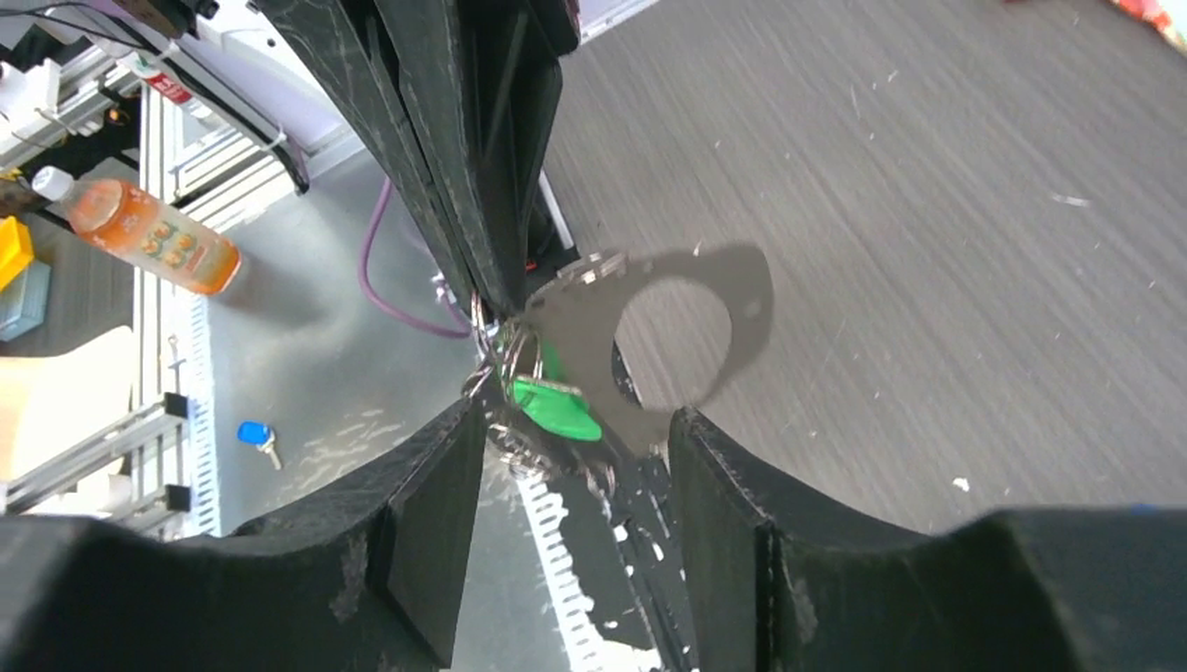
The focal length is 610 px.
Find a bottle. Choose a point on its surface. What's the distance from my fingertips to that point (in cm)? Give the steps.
Where the fingertips would meet: pixel (573, 417), depth ≈ 14.9 cm
Bottle: pixel (121, 220), depth ≈ 63.6 cm
Forward = object depth − fingertip depth = 63.6 − 14.9 = 48.7 cm
Right of the fingertips ≈ -49.1 cm
Down from the fingertips ≈ -14.9 cm
Total distance = √(forward² + right² + down²) = √(48.7² + (-49.1)² + (-14.9)²) = 70.7 cm
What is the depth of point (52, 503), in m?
0.729
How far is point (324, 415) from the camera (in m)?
0.636
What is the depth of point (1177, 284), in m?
0.423
